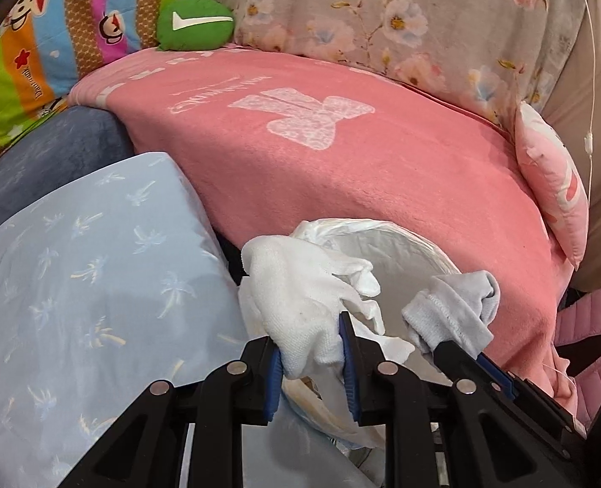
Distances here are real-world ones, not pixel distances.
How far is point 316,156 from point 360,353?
305 millimetres

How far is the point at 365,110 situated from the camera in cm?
48.8

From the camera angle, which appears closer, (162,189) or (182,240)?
(182,240)

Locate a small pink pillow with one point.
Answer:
(553, 187)

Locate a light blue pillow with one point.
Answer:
(88, 272)

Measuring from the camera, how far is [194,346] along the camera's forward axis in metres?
0.20

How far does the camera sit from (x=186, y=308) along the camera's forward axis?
22.6cm

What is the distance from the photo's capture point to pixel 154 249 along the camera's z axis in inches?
10.28

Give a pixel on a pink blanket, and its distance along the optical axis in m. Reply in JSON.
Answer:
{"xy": [350, 154], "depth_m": 0.364}

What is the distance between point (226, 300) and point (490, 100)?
36.89 inches

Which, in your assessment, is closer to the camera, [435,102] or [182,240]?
[182,240]

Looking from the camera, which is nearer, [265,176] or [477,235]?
[477,235]

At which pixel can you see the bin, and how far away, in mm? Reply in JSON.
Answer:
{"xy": [396, 238], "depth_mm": 318}

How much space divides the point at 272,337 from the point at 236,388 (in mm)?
28

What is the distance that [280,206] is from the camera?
1.270 ft

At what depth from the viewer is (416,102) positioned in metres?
0.60

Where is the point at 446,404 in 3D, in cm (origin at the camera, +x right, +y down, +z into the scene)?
(4.3, 4.8, 5.8)

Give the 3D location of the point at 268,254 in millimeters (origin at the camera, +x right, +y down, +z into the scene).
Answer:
(-14, 4, 116)

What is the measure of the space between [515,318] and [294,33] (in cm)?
111.4

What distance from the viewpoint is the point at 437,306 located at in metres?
0.13

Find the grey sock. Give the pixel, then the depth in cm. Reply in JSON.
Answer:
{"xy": [451, 310], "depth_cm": 13.0}

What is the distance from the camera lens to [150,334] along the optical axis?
0.20 m

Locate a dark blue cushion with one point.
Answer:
(41, 154)
